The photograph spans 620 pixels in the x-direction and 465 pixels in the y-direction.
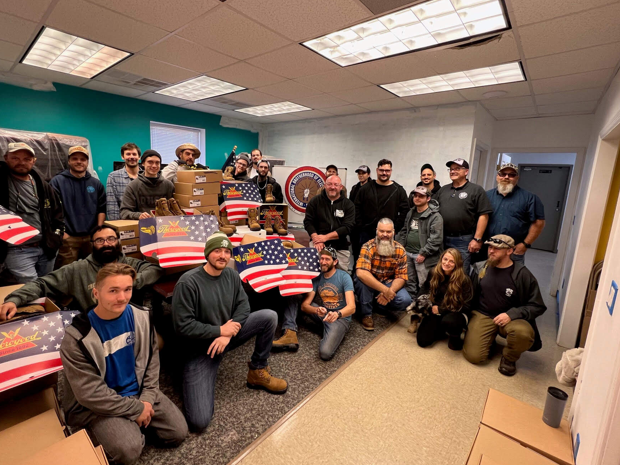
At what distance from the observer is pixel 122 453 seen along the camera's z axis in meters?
1.48

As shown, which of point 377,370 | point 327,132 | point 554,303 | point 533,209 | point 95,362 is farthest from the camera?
point 327,132

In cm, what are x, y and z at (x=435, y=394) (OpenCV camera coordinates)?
(92, 119, 230)

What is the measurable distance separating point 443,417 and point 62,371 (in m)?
2.87

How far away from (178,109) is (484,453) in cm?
679

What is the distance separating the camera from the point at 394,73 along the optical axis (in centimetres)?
356

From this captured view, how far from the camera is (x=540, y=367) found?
2727mm

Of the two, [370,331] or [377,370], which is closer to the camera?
[377,370]

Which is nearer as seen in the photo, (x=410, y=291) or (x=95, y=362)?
(x=95, y=362)

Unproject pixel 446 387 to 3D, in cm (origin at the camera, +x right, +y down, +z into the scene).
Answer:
(104, 118, 239)

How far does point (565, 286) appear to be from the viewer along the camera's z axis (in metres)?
3.74

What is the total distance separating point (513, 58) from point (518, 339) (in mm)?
2634

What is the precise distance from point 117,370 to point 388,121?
5.71 metres

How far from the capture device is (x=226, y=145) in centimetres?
712

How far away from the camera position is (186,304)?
1928 millimetres

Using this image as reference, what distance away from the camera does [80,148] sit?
290 centimetres

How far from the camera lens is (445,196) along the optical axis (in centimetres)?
350

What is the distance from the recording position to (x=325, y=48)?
9.60 ft

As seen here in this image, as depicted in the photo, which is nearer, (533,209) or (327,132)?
(533,209)

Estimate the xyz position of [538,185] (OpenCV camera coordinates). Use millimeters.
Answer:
(5499, -1155, 7411)

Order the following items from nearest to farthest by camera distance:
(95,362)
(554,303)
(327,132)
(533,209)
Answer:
1. (95,362)
2. (533,209)
3. (554,303)
4. (327,132)

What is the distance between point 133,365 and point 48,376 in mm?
450

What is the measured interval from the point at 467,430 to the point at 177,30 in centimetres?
381
